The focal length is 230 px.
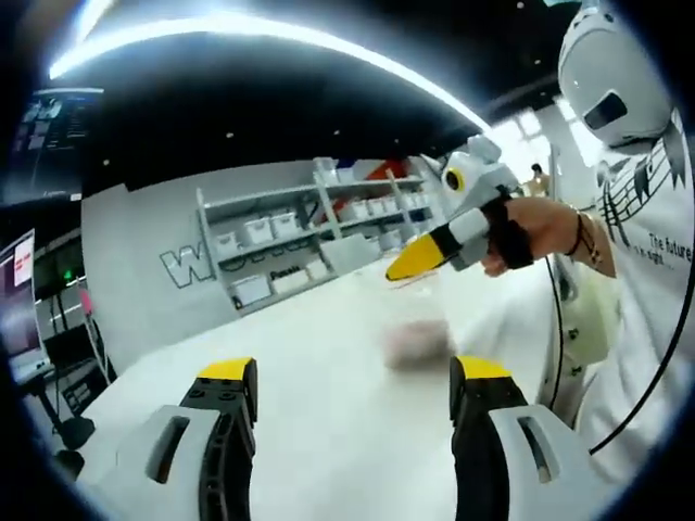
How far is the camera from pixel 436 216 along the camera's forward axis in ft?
14.20

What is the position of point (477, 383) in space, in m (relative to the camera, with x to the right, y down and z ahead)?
(0.051, 0.050, 0.073)

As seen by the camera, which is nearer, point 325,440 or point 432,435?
point 432,435

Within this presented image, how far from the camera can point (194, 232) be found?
7.658 ft

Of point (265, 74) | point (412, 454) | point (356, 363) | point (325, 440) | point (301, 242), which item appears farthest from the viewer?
point (301, 242)

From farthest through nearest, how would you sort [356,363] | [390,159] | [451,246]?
[390,159] → [356,363] → [451,246]

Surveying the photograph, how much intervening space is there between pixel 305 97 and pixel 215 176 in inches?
63.13

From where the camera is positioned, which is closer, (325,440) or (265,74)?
(325,440)

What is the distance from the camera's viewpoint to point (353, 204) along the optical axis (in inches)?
127.24

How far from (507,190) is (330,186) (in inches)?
117.58

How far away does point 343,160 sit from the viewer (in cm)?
409.0

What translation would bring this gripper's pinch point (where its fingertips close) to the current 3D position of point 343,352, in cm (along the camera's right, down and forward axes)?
(-0.8, 7.4, 17.0)

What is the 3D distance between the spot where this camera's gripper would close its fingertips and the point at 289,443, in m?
0.10

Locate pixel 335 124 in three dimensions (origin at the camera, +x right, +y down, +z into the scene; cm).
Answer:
(-24.6, -208.1, 307.1)

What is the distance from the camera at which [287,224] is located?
8.108 ft

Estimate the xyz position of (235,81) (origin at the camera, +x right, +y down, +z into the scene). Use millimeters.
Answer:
(-1167, -1797, 1562)

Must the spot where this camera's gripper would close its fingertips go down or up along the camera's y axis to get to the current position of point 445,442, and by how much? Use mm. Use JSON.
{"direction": "down", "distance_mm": 56}

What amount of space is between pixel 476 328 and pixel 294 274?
104.75 inches

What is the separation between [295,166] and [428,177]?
114.68 inches

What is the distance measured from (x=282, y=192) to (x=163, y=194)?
163.5 cm

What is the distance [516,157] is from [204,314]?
544.8 centimetres

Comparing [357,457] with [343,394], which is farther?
[343,394]

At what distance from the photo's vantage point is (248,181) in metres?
2.93

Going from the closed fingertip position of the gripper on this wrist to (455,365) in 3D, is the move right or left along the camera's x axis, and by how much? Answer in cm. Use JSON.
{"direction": "right", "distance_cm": 5.5}

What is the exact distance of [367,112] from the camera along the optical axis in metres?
3.02

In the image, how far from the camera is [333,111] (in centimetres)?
276.5

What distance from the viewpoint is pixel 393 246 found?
3.46 meters
